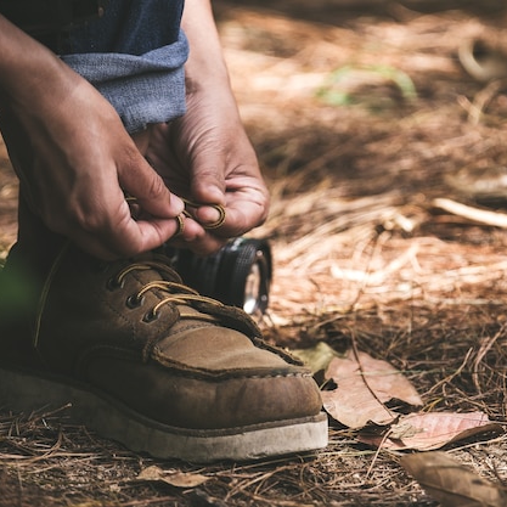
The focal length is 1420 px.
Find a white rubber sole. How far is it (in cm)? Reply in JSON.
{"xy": [152, 429], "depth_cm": 108.5}
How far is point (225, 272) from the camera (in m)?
1.352
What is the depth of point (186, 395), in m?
1.076
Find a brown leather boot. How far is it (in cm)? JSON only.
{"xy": [142, 358], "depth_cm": 110.4}
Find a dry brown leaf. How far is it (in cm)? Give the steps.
Pixel: (432, 431)
Endpoints: (360, 440), (499, 424)
Size in pixels = √((499 − 360)² + (440 − 424)²) = 140 px
True size ≈ 11.0 cm
Distance = focal length × true size / size in pixels = 1420 × 11.0 / 140 = 111.6 cm
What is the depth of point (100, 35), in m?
1.123
